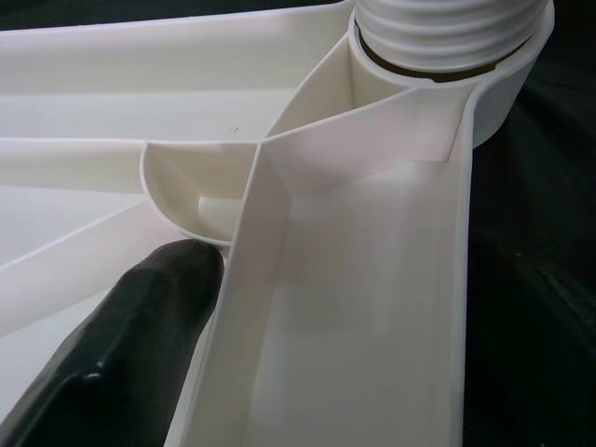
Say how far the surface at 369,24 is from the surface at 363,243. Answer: 5.4 centimeters
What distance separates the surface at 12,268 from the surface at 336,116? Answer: 10.6 centimeters
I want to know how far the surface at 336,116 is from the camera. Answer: 9.0 centimeters
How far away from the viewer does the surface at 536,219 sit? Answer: 10.2 centimeters
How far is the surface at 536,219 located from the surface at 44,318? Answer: 15.8 centimeters
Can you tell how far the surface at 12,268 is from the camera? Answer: 11.2 centimeters
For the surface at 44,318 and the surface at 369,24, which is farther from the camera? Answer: the surface at 44,318
